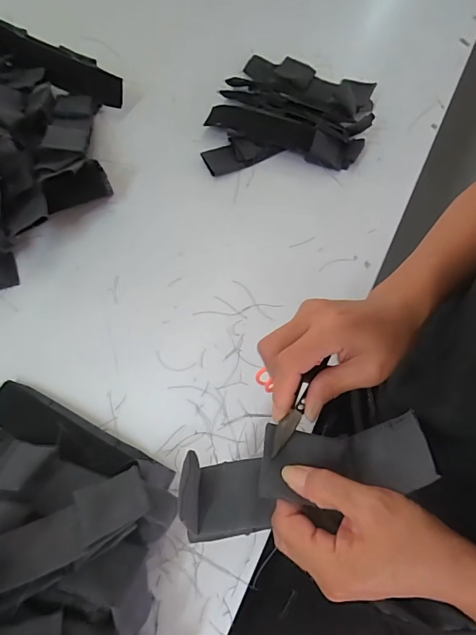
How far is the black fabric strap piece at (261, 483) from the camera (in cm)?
25.9
